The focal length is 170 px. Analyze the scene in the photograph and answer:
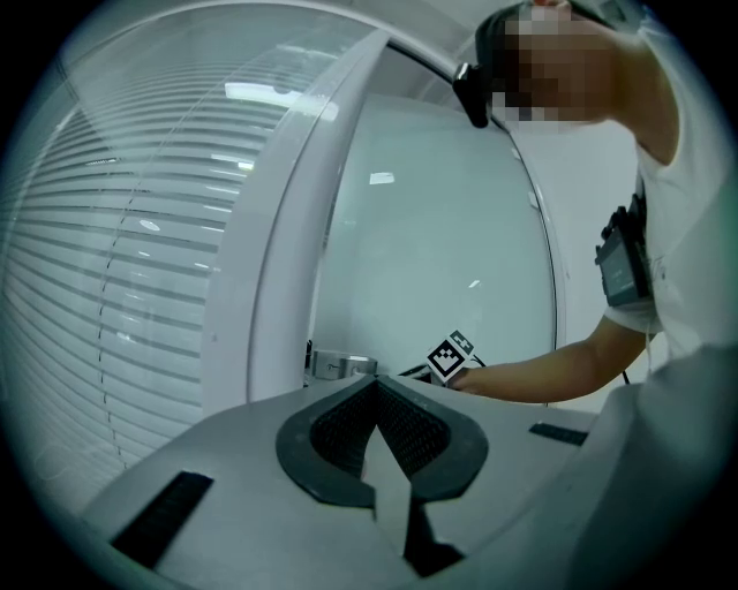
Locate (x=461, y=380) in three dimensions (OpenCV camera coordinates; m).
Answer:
(0.164, 0.157, 0.272)

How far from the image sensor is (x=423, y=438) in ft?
0.202

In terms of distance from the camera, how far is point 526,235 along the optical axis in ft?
1.551

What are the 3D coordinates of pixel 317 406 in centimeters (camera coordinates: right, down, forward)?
(-2.3, 5.0, 6.8)

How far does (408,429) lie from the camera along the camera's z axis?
7.1 cm

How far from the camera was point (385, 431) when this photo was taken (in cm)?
9.3

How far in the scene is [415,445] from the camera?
0.065m

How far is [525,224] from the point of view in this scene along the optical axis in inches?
18.89

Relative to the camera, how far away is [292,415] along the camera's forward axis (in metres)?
0.062

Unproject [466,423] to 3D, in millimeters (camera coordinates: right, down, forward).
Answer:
(39, 53, 55)

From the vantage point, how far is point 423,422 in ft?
0.207

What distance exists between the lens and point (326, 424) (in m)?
0.062
